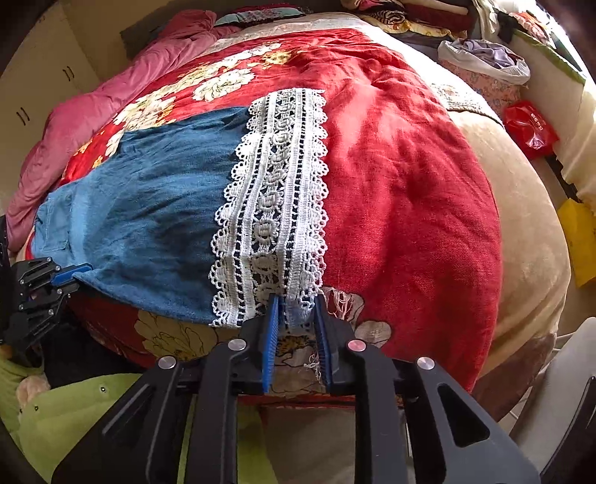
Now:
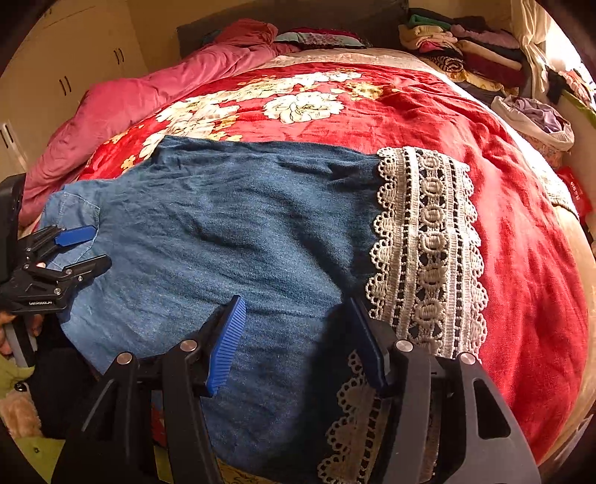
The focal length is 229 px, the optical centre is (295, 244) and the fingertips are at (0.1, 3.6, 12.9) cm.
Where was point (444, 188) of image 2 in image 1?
[294, 106]
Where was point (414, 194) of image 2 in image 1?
[270, 115]
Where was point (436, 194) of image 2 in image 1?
[287, 110]
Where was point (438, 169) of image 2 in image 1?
[291, 97]
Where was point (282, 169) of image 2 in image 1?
[194, 131]
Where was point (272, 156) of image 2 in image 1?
[189, 126]
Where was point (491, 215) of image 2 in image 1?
[354, 120]
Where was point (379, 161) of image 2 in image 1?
[250, 105]
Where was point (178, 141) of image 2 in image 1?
[132, 134]
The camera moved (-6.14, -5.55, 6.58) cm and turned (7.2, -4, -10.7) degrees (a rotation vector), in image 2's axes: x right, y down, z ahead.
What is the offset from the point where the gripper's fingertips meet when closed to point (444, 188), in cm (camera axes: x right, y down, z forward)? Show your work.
In image 1: (294, 106)
Lens distortion: too large to triangulate
Depth by eye ≈ 11.8 cm
Right of the camera ≈ 9.3 cm
Down from the camera ≈ -3.5 cm
Offset = (right, down, depth) − fingertips = (9.3, -3.5, 11.8) − (0.1, 3.6, 12.9) = (9.2, -7.1, -1.1) cm
Is that point where the fingertips would close? no
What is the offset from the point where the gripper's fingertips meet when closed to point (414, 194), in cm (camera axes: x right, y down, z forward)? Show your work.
In image 1: (270, 115)
Lens distortion: too large to triangulate
Depth by eye ≈ 12.2 cm
Right of the camera ≈ 7.1 cm
Down from the camera ≈ -3.0 cm
Offset = (right, down, depth) − fingertips = (7.1, -3.0, 12.2) − (0.1, 3.6, 12.9) = (7.0, -6.6, -0.7) cm
Is that point where the fingertips would close? no
